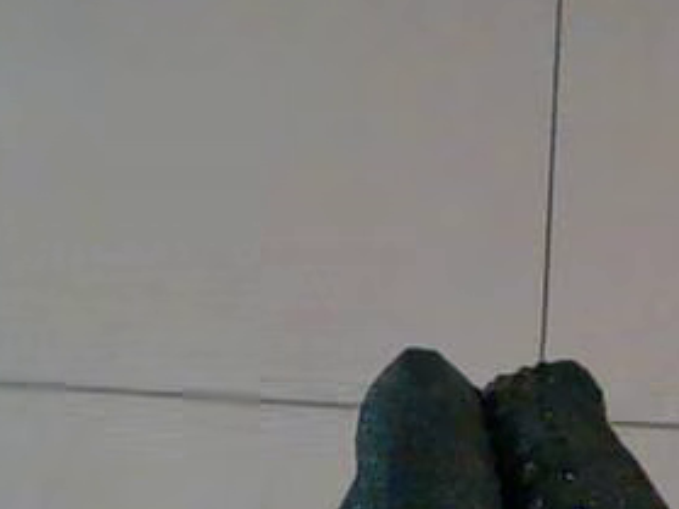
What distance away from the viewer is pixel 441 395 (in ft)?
0.267

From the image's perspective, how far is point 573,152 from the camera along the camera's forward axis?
67.3cm

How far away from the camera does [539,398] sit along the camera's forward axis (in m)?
0.085

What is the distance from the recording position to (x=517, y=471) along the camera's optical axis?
0.245ft

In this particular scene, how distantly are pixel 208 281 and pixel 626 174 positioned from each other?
30.1 centimetres

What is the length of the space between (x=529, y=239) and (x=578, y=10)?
6.74 inches

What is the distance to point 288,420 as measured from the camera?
2.194 ft

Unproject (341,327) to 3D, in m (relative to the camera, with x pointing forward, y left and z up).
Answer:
(0.676, -0.002, -0.051)

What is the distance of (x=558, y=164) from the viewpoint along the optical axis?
0.673 m

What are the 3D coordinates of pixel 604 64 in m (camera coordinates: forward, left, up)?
(0.684, -0.186, 0.133)

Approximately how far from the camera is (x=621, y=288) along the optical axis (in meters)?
0.648

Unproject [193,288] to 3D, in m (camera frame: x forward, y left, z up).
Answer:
(0.701, 0.103, -0.025)

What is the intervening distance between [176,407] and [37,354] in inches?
4.38

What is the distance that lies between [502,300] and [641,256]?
0.322 ft

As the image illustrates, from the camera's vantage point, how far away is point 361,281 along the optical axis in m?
0.680

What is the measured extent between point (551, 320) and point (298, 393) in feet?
0.591

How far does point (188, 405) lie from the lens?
0.683m
